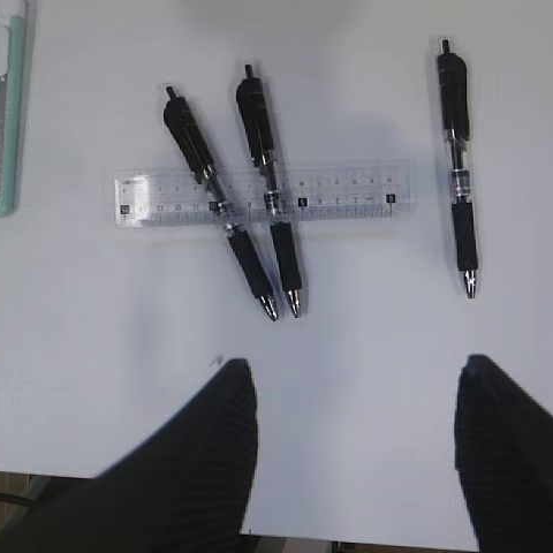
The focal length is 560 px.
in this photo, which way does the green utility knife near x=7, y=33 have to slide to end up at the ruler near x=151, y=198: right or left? right
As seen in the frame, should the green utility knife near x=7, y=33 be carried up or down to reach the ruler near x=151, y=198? down
